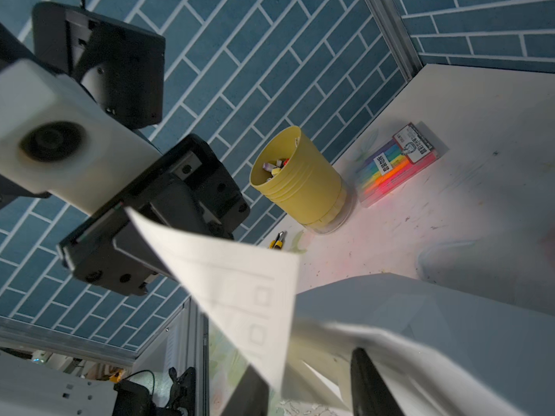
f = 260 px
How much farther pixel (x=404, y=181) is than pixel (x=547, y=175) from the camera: 14.3 centimeters.
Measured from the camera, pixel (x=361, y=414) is 6.8 centimeters away.
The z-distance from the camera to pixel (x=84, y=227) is 13.7 centimeters.
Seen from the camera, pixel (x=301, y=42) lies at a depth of 52.9 centimeters.
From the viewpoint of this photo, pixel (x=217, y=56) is 51.2 centimeters away.
